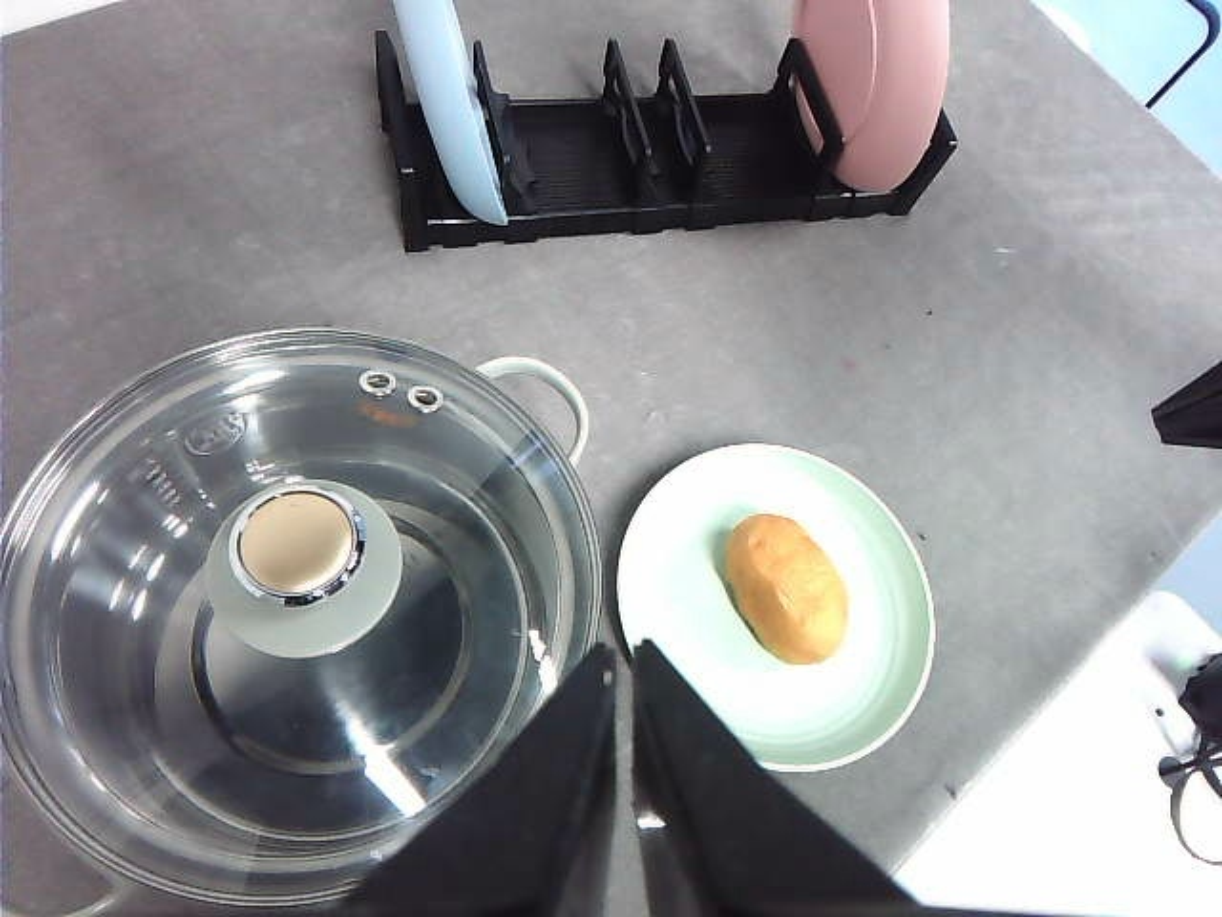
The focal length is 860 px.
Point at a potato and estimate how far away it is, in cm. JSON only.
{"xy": [783, 589], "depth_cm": 51.0}
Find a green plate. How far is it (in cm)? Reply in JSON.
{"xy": [669, 572], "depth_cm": 55.1}
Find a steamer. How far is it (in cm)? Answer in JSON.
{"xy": [287, 614], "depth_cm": 32.5}
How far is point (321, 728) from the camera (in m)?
0.45
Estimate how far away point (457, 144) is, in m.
0.50
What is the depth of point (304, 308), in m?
0.58
